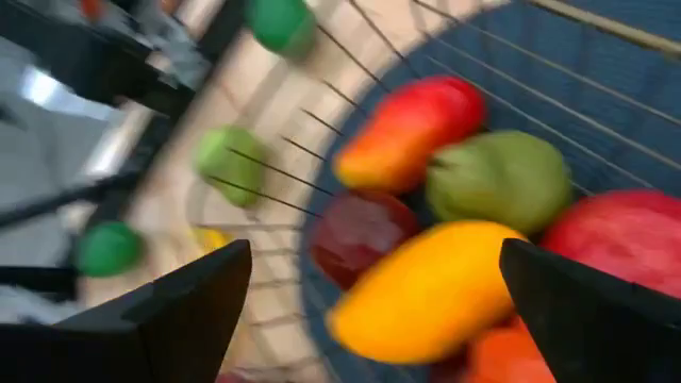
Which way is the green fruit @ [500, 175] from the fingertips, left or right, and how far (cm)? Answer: It's 7.4 centimeters to the right.
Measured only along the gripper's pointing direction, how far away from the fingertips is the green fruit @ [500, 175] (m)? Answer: 0.079 meters in the pointing direction.
